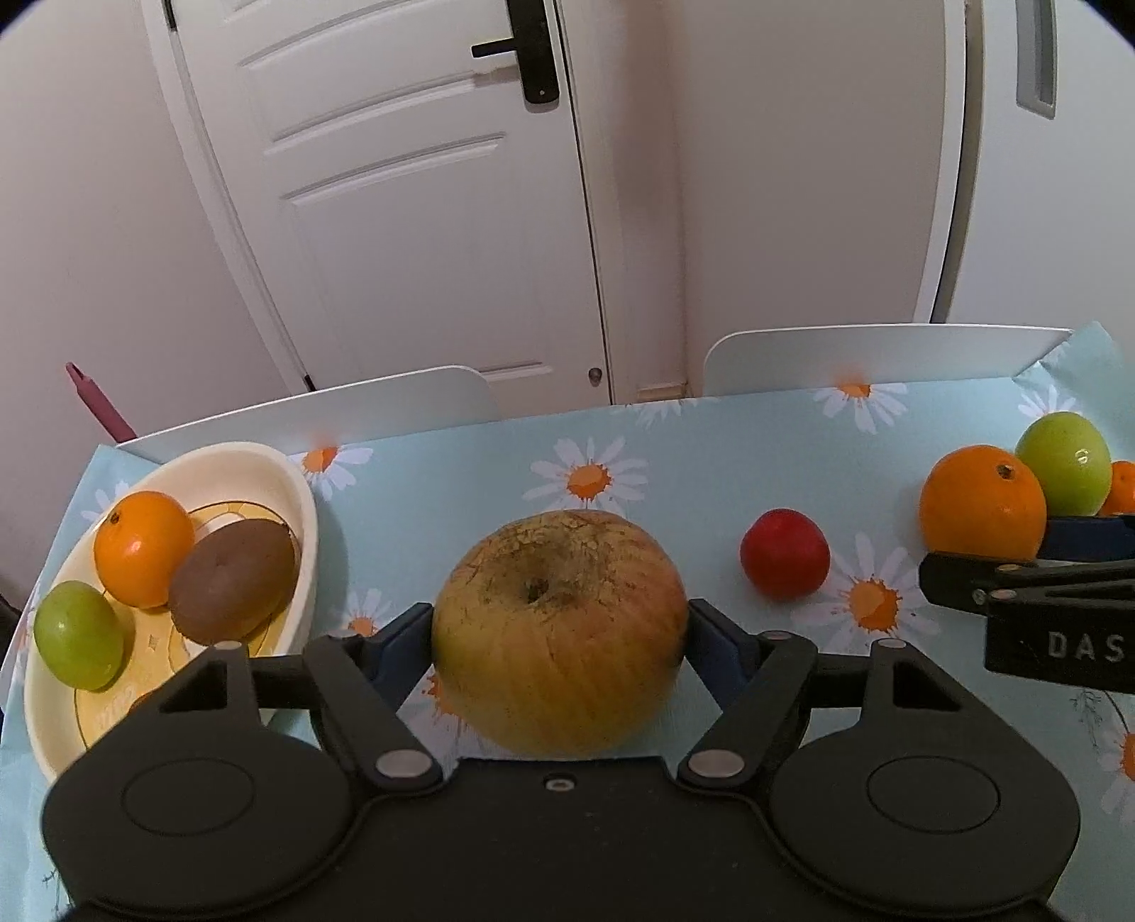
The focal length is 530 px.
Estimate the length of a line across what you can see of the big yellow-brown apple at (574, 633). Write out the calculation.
Physical span ≈ 6.3 cm
Endpoints: (433, 631), (685, 636)
Span in the image = sqrt((685 - 433)^2 + (636 - 631)^2) = 252 px
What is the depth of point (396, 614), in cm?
20.5
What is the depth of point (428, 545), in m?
0.227
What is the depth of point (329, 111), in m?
0.785
